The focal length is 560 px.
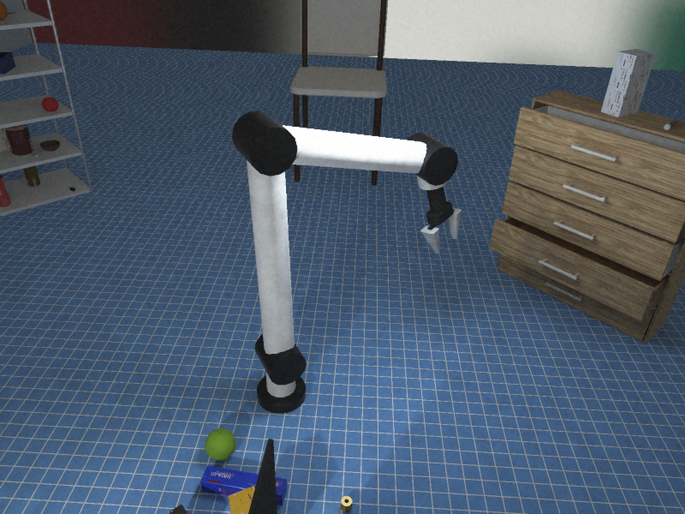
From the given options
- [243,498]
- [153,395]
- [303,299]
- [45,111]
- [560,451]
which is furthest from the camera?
[45,111]

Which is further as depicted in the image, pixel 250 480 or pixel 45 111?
pixel 45 111

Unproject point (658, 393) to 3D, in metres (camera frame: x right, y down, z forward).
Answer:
(0.915, 0.395, 1.628)

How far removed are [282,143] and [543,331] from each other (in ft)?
3.82

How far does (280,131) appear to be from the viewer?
1.11 meters

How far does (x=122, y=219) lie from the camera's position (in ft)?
7.87

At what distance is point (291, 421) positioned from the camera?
150.0 centimetres

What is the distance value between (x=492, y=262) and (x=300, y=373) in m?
1.04

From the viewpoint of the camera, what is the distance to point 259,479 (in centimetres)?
79.7

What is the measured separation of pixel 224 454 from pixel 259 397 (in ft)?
0.66

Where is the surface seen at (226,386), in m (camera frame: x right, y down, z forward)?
(-0.330, 0.368, 1.598)

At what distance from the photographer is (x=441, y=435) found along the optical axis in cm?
147.4

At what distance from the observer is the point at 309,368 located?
65.73 inches

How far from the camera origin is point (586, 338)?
1.83 metres

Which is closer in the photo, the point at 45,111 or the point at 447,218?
the point at 447,218

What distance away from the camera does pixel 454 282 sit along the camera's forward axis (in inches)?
81.81

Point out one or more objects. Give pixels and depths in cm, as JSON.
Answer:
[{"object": "box", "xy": [235, 482], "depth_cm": 129.2}]

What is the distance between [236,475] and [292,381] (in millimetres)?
275
